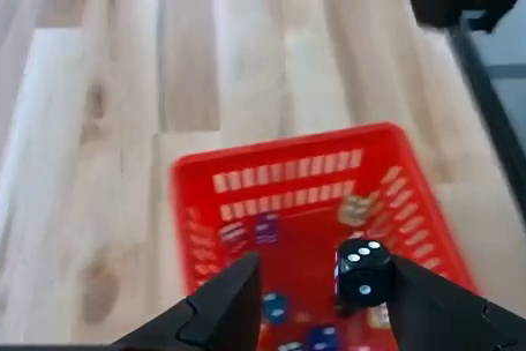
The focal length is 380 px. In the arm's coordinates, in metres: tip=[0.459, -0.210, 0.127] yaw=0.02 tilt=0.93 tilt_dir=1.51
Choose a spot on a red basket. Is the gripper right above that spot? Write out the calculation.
Red basket: pixel (276, 185)
Spot straight below the gripper: (324, 275)
Offset right in the picture ≈ -0.011 m
Offset up in the picture ≈ 0.075 m
Picture right, in the arm's axes = (cos(yaw), sin(yaw)) = (cos(0.02), sin(0.02)) = (1.000, 0.020)
Picture up, in the arm's axes = (-sin(yaw), cos(yaw)) = (-0.020, 1.000)
Move = offset right × picture right + offset up × picture up = -0.011 × (1.000, 0.020) + 0.075 × (-0.020, 1.000) = (-0.012, 0.075) m
Target = tip + move = (0.459, -0.210) + (-0.012, 0.075) = (0.447, -0.135) m
Length of the move = √((-0.012)² + 0.075²) = 0.076 m
Lined up (within 0.02 m)? 0.076 ≥ 0.02, so no
